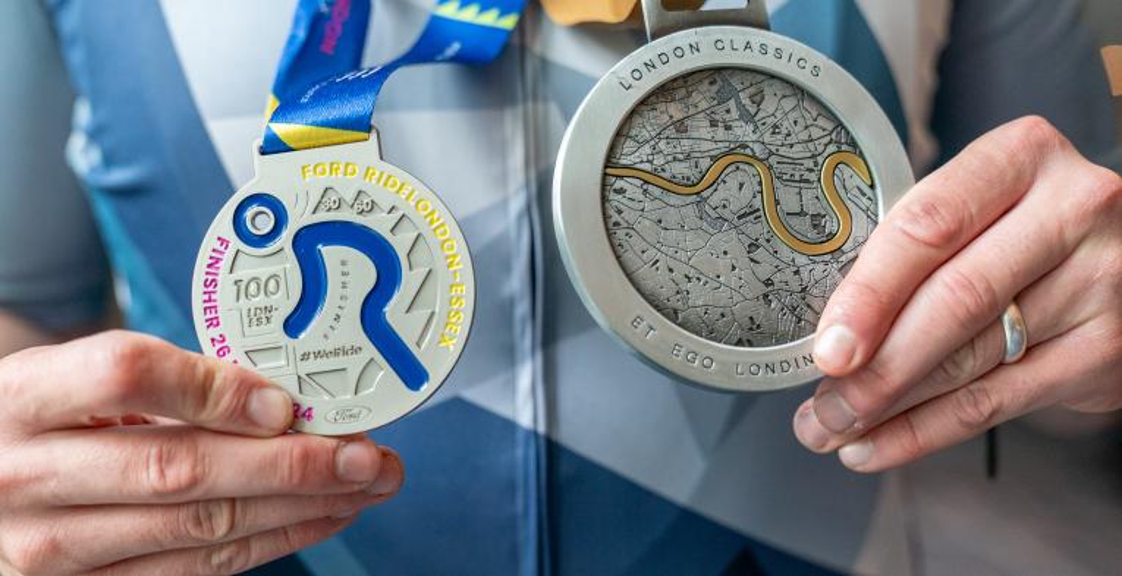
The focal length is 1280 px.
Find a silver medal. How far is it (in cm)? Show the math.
Position in the image: (336, 285)
Edge pixels: (254, 179), (424, 399)
Apparent span = sqrt((424 - 254)^2 + (399 - 179)^2) = 278 px
Actual span ≈ 7.7 cm
Distance = focal length * actual span / apparent span = 1280 * 7.7 / 278 = 35.5 cm
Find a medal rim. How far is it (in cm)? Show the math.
Position in the image: (591, 220)
Edge pixels: (597, 323), (811, 50)
Apparent span = sqrt((811 - 597)^2 + (323 - 50)^2) = 347 px
Actual span ≈ 9.7 cm
Distance = focal length * actual span / apparent span = 1280 * 9.7 / 347 = 35.8 cm
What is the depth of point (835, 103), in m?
0.379
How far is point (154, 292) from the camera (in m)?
0.444
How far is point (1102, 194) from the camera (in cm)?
36.3
